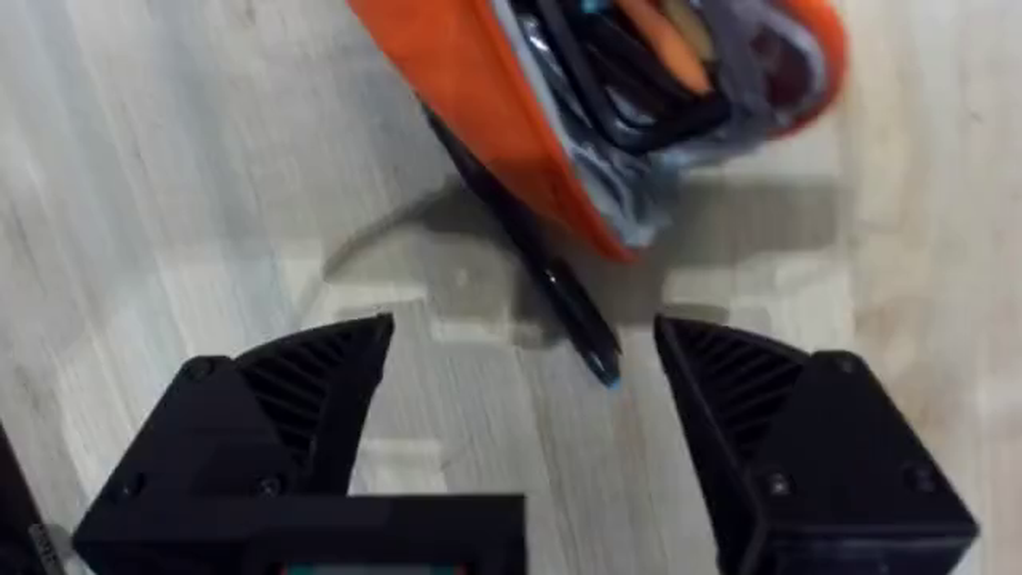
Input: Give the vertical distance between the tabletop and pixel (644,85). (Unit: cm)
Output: Its height is 2.3 cm.
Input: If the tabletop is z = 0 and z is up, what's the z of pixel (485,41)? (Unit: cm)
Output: It's 8.1 cm up.
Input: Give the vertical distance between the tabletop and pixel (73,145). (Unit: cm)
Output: Its height is 0.0 cm.
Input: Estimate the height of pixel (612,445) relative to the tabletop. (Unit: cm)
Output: Its height is 0.0 cm.
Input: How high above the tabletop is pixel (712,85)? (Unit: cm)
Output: Its height is 3.2 cm.
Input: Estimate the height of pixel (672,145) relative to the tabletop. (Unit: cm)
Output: It's 2.4 cm up.
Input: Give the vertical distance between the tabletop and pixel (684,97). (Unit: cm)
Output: It's 2.5 cm up.
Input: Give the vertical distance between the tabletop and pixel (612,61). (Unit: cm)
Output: It's 2.4 cm up.
